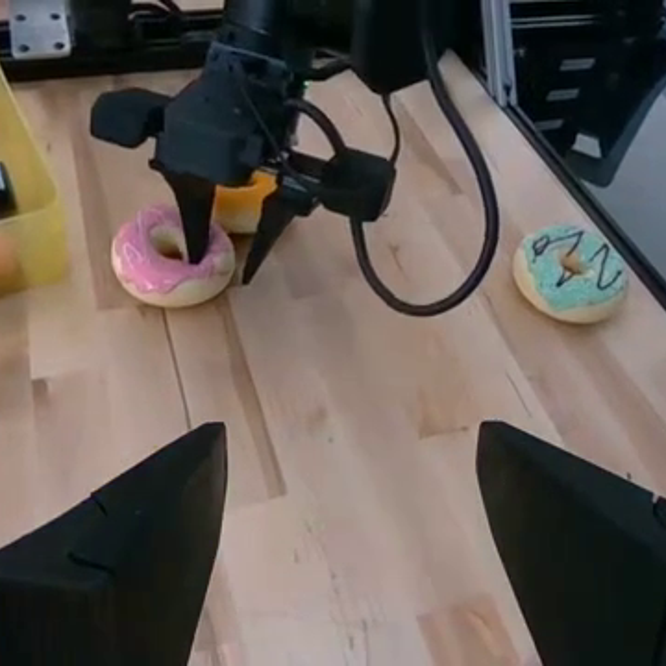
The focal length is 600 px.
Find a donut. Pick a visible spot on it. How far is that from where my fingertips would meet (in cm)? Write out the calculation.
Where the fingertips would meet: pixel (358, 443), depth ≈ 11.0 cm
Donut: pixel (567, 265), depth ≈ 42.5 cm
Ahead = object depth - fingertip depth = 42.5 - 11.0 = 31.5 cm
Right of the fingertips ≈ 17.8 cm
Down from the fingertips ≈ -7.1 cm
Distance = sqrt(ahead^2 + right^2 + down^2) = sqrt(31.5^2 + 17.8^2 + (-7.1)^2) = 36.9 cm
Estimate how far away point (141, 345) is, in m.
0.384
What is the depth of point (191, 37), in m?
0.565
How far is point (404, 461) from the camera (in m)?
0.354
